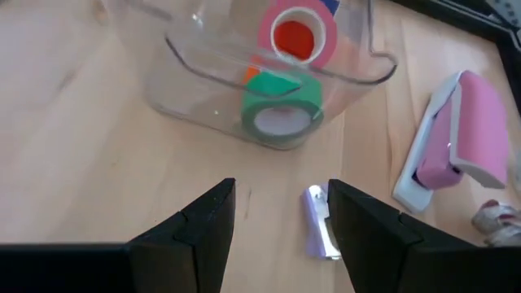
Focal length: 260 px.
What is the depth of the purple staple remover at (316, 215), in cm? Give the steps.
Real span ≈ 5.3 cm
Edge pixels: (310, 186), (325, 258)
Span in pixels = sqrt((325 - 310)^2 + (258 - 186)^2) = 74 px
Distance from the camera = focal length * real span / span in pixels = 260 * 5.3 / 74 = 18.6 cm
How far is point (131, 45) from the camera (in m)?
0.235
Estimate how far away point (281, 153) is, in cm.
22.5
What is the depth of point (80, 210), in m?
0.170
